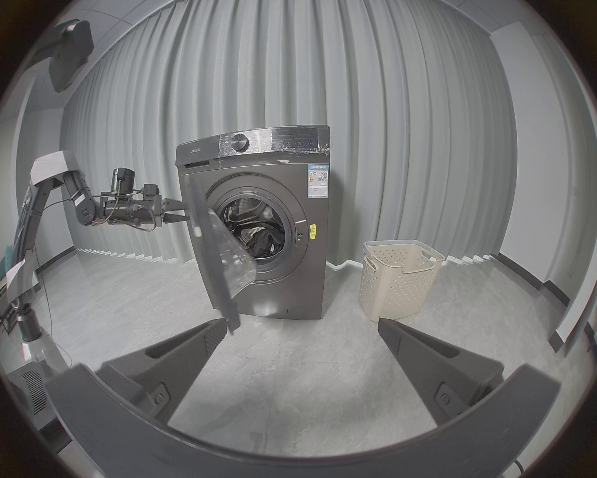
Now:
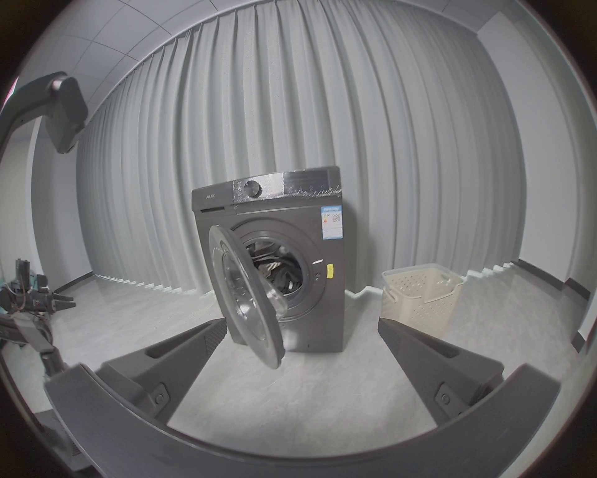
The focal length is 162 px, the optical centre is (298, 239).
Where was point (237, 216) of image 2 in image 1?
[222, 170]
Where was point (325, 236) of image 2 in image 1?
[309, 195]
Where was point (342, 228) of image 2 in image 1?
[327, 189]
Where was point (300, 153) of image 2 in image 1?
[292, 118]
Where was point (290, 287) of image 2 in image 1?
[272, 249]
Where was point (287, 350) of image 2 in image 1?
[267, 316]
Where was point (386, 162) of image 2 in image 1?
[378, 138]
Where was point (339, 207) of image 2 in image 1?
[326, 167]
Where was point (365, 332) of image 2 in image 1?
[344, 302]
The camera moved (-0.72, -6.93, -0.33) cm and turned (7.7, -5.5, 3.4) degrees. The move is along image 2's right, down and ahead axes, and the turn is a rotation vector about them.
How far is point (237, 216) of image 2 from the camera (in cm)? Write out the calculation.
Same point in image 1: (222, 170)
Lens distortion: too large to triangulate
Depth by eye ~ 56.6 cm
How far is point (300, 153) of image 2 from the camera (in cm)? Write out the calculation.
Same point in image 1: (292, 118)
Lens distortion: too large to triangulate
Depth by eye ~ 97.8 cm
